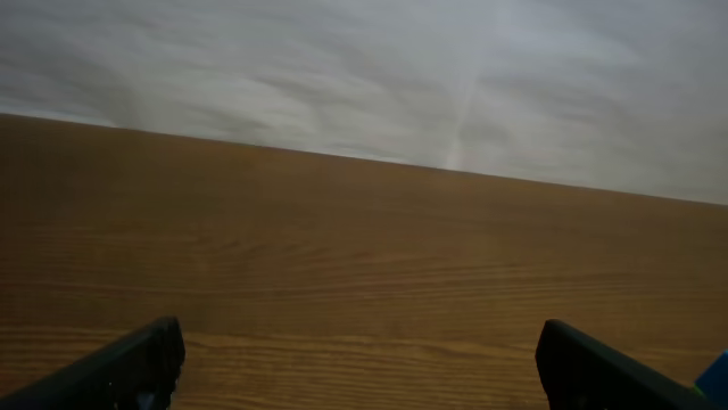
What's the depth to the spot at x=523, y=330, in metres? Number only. 0.355
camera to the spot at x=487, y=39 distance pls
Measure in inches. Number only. 20.3
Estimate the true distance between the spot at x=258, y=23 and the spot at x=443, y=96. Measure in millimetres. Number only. 294
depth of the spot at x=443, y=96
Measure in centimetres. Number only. 58.7
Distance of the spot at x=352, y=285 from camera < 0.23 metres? nope
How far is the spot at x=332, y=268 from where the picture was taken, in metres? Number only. 0.386
